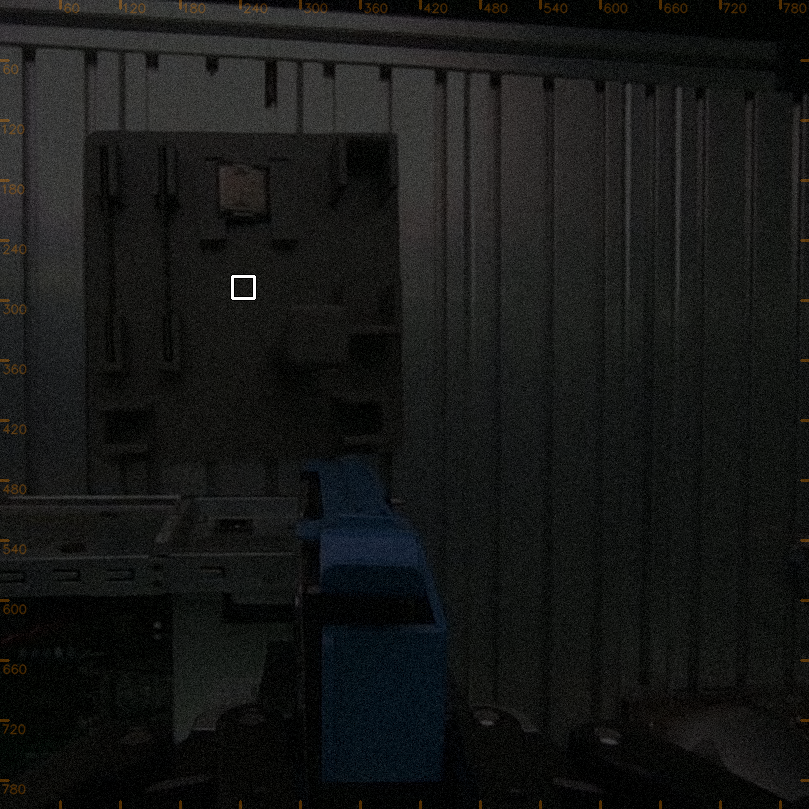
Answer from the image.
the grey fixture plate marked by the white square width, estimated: 206 millimetres.
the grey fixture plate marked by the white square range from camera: 446 millimetres.
